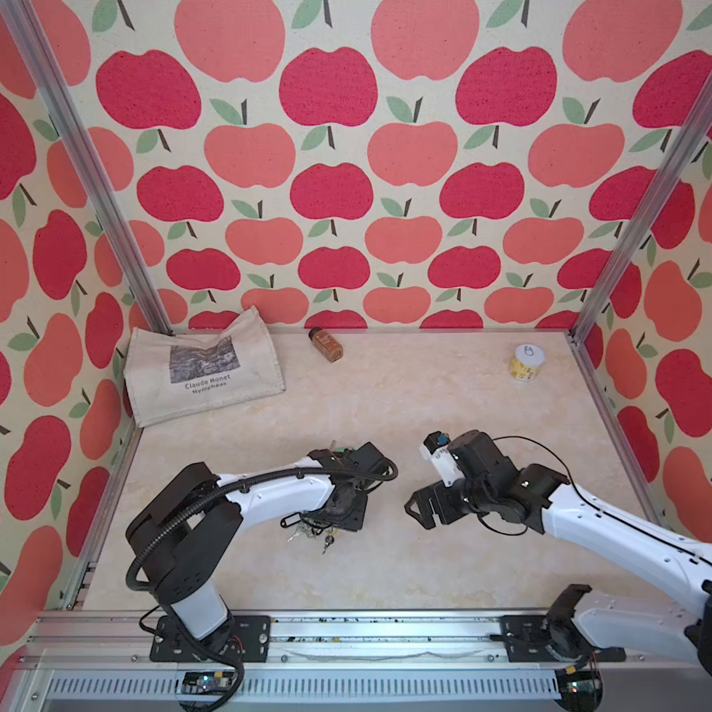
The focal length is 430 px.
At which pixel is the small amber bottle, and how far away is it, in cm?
(325, 342), 116.2 cm
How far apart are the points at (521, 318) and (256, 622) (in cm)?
101.2
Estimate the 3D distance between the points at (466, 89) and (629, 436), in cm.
86.9
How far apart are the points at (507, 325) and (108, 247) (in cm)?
107.0
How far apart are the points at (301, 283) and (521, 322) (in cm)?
64.0
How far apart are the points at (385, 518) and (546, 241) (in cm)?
76.3
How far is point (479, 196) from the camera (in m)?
0.989
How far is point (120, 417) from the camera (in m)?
1.061
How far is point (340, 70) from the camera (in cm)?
81.6
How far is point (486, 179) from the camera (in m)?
0.961
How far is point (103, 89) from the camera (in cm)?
82.3
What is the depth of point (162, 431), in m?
1.035
